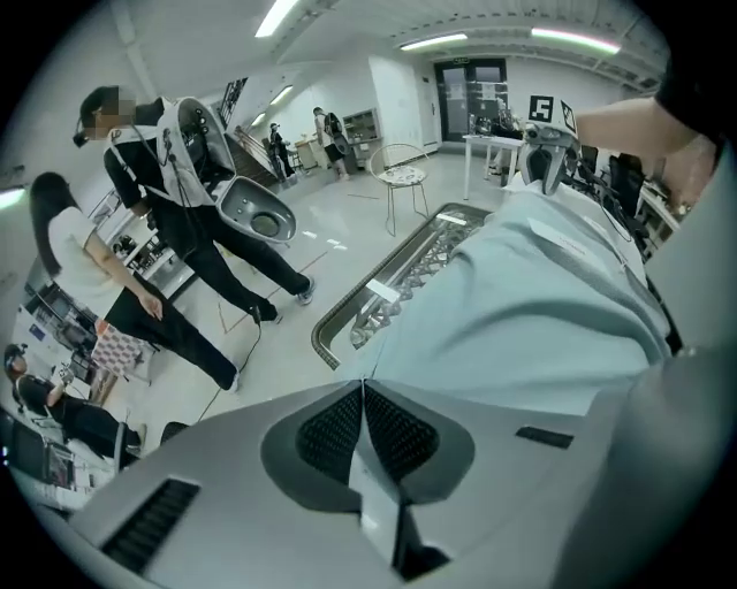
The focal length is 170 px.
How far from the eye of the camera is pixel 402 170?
4.689ft

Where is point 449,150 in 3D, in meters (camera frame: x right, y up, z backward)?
(2.420, 4.097, -3.764)

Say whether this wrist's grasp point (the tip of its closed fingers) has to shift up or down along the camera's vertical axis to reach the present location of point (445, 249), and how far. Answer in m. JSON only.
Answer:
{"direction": "up", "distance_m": 0.170}

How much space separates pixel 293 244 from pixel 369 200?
1.240m

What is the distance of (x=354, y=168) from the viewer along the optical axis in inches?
138.36

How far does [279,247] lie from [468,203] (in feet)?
7.885

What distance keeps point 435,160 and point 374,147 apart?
1531mm

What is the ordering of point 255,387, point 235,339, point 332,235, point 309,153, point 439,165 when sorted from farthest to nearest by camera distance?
1. point 309,153
2. point 439,165
3. point 332,235
4. point 235,339
5. point 255,387

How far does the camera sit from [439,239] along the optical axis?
438 millimetres

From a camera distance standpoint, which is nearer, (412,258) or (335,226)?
(412,258)

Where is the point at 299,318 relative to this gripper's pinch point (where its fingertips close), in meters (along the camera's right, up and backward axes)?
(-0.475, -0.119, -1.110)

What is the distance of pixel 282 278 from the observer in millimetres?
1139

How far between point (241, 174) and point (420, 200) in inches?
209.21

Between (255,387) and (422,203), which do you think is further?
(422,203)

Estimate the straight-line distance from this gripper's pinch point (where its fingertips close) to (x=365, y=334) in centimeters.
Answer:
19.8

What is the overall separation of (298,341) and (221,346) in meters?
0.793

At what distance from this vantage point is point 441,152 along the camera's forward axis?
3895 millimetres

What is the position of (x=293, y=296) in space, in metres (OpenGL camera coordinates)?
(-0.588, -0.014, -1.382)

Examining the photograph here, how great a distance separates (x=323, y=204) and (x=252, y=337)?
233.2 centimetres

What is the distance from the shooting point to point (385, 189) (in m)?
2.503

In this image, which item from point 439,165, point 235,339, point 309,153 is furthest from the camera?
point 309,153

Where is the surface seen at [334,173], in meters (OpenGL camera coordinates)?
(-0.670, 2.773, -3.451)

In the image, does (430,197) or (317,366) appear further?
(430,197)

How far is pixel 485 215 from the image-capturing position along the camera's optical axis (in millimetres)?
454

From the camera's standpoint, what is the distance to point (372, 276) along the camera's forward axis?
390 millimetres

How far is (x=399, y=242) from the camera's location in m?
1.537

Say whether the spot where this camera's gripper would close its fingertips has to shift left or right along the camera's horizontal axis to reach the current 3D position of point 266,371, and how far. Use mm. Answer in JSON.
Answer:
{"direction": "left", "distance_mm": 648}
